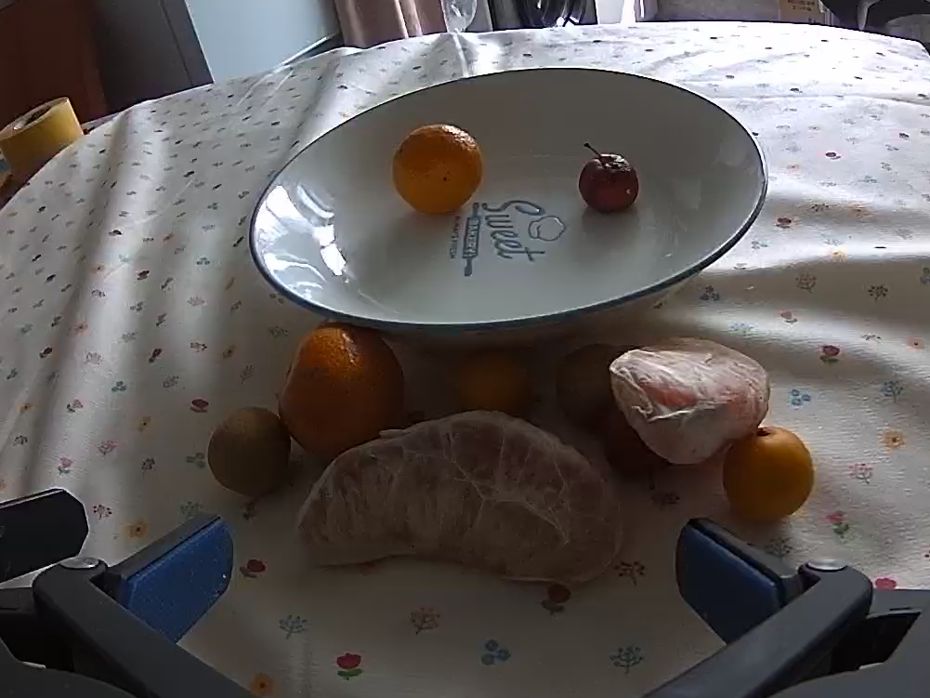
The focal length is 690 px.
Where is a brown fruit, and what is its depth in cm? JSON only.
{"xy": [247, 444], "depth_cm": 20.2}
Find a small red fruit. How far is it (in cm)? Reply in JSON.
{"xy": [609, 179], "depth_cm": 27.2}
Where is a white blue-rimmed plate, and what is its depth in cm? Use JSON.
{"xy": [526, 255], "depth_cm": 27.0}
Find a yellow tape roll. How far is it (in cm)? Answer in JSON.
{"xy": [41, 134], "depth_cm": 50.3}
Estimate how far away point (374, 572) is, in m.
0.18
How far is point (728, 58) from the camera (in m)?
0.41
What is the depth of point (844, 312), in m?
0.22
